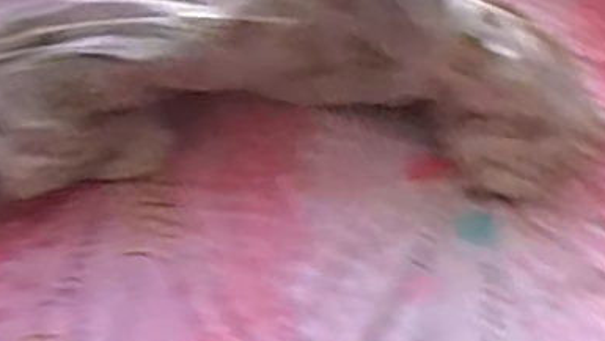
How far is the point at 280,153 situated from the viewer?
5.733ft

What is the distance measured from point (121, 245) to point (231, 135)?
321 mm

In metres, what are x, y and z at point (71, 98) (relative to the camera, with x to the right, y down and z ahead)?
(-0.379, -0.119, 1.640)

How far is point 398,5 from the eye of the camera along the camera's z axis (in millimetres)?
1686

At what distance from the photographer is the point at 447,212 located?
5.198ft

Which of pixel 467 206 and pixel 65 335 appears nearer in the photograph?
pixel 65 335

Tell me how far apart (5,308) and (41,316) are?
0.06 m

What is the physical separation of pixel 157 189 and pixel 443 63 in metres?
0.51

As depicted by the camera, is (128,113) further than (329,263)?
Yes

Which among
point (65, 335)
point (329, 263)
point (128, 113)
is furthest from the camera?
point (128, 113)

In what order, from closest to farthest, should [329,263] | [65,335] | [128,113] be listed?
[65,335]
[329,263]
[128,113]

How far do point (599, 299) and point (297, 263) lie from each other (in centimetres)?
45.1

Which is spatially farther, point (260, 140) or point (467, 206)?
point (260, 140)

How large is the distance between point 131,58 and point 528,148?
671 millimetres

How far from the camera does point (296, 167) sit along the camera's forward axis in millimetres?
1717

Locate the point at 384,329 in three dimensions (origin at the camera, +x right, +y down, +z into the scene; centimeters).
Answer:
(11.4, 22.2, 138.0)

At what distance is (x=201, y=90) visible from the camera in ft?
5.74

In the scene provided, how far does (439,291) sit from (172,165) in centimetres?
51.2

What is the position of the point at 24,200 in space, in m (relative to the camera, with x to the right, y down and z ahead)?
(-0.433, 0.047, 1.556)

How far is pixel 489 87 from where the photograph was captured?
5.326 ft

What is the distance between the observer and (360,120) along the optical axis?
1790 millimetres

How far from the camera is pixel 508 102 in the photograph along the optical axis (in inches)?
63.72

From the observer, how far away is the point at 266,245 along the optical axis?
1.55 metres
